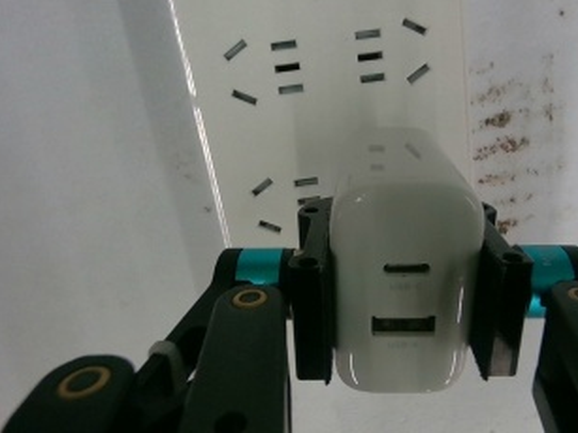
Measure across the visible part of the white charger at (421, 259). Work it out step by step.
Physical size ≈ 2.9 cm
Edges: (336, 259), (477, 259)
Apparent size = 477 - 336 = 141 px
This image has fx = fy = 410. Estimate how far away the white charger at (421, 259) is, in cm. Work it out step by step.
Distance = focal length · physical size / apparent size = 410 · 2.9 / 141 = 8.4 cm
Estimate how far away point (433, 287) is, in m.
0.085
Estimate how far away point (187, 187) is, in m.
0.159
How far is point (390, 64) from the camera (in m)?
0.125
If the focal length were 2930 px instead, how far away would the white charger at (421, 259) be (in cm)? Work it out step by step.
Distance = focal length · physical size / apparent size = 2930 · 2.9 / 141 = 60.3 cm
